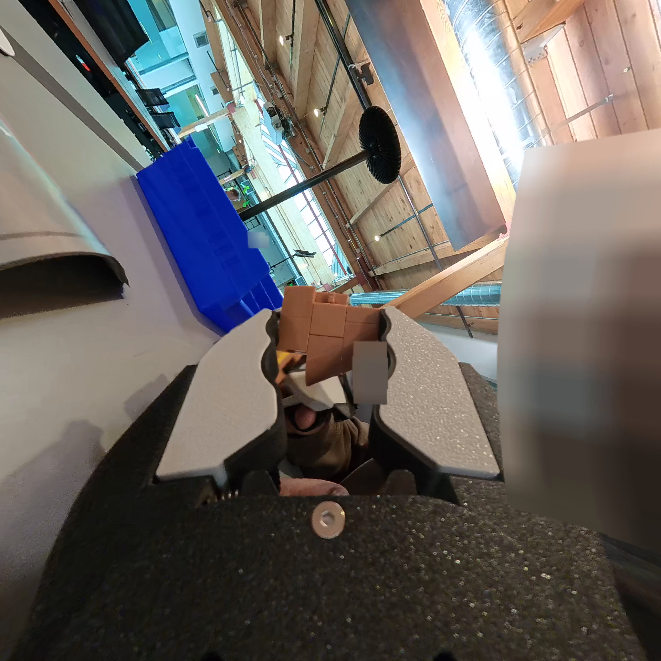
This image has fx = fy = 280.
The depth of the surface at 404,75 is 206.9 centimeters.
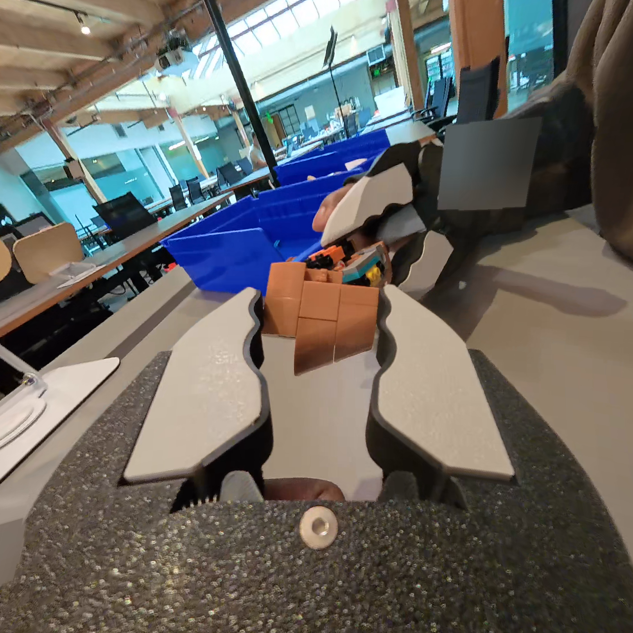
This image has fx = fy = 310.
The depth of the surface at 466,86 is 100.7 centimeters.
